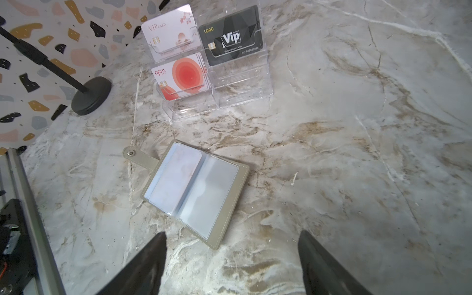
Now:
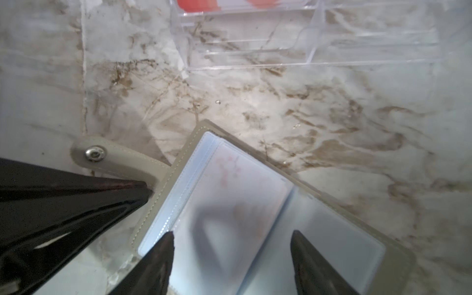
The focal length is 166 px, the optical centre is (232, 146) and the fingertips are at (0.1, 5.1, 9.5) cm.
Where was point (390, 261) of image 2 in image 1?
[240, 172]
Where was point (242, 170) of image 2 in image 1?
[185, 152]
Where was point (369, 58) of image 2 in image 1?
[243, 100]
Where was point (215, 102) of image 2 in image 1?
[182, 130]
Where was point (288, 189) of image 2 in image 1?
[202, 155]
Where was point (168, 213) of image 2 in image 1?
[157, 177]
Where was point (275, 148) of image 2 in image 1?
[204, 143]
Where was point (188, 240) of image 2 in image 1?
[163, 185]
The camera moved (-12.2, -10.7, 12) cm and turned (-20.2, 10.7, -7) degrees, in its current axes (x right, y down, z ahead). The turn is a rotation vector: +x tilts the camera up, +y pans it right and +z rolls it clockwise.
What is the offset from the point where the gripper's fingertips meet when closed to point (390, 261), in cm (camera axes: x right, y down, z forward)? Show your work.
Same point in image 1: (240, 172)
Lens distortion: small
With the camera's turn undone = (240, 172) rotated by (20.2, -10.7, 7) degrees = (209, 112)
Disparity in x = 209 - 390 = -181 px
Pixels from centre = 209 - 232 = -23 px
Depth = (focal length * move right - pixels from centre * move ahead) / disparity = (166 * (-12.2) - (-23) * 12) / (-181) = (-2025.2 - (-276)) / (-181) = -1749.2 / (-181) = 9.7 cm
Right of the camera ~ 9.2 cm
Down from the camera ~ 6.3 cm
Offset = (right, down, depth) - fingertips = (9.2, 6.3, 9.7) - (0.1, 5.1, 9.5) = (9.1, 1.2, 0.2) cm
Between the fingers? no
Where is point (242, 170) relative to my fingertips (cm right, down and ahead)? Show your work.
Same point in image 1: (185, 152)
Lens distortion: small
With the camera's turn undone = (185, 152) rotated by (20.2, -10.7, 7) degrees = (148, 81)
Disparity in x = 148 - 242 = -94 px
Pixels from centre = 148 - 232 = -84 px
Depth = (focal length * move right - pixels from centre * move ahead) / disparity = (166 * (-12.2) - (-84) * 12) / (-94) = (-2025.2 - (-1008)) / (-94) = -1017.2 / (-94) = 10.8 cm
Right of the camera = (x - centre x) * depth / focal length = (242 - 232) * 10.8 / 166 = 0.7 cm
Down from the camera = (y - centre y) * depth / focal length = (170 - 146) * 10.8 / 166 = 1.6 cm
Offset = (right, down, depth) - fingertips = (0.7, 1.6, 10.8) - (0.1, 5.1, 9.5) = (0.6, -3.5, 1.3) cm
Between the fingers? no
